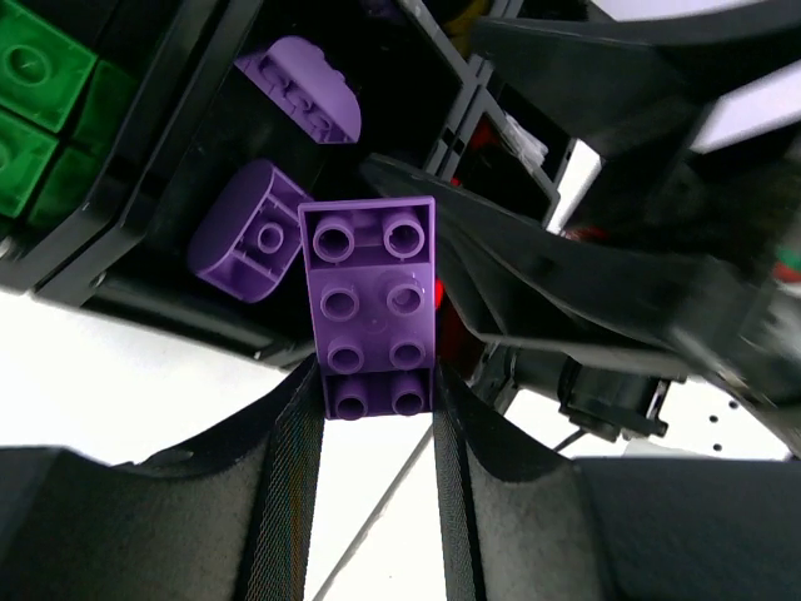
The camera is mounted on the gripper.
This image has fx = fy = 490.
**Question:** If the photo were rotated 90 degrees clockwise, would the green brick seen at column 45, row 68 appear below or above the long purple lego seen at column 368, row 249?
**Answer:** above

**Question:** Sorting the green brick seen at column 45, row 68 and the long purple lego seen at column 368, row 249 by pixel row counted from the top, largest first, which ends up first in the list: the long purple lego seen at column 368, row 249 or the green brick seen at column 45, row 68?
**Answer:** the long purple lego

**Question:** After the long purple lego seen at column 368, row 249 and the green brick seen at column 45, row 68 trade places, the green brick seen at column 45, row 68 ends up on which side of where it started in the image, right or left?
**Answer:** right

